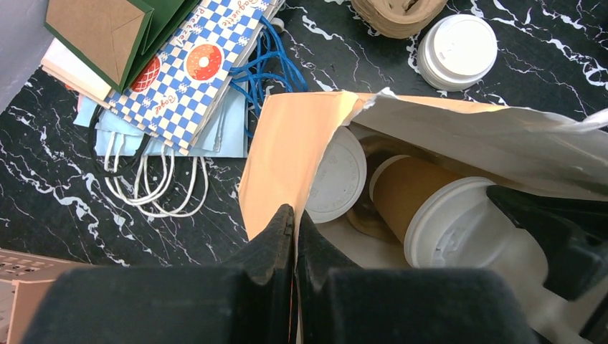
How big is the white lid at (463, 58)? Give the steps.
True size ≈ 8.8 cm
Edge pixels: (433, 25), (481, 79)
Size in pixels = √((481 - 433)² + (79 - 25)²) = 72 px
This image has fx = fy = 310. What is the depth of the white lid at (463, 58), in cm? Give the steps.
Distance = focal length · true size / size in pixels = 310 · 8.8 / 72 = 37.9 cm
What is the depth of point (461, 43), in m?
0.374
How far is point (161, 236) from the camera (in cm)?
43.7
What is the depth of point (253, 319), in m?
0.047
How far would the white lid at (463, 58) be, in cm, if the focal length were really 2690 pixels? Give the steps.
Distance = focal length · true size / size in pixels = 2690 · 8.8 / 72 = 328.8 cm
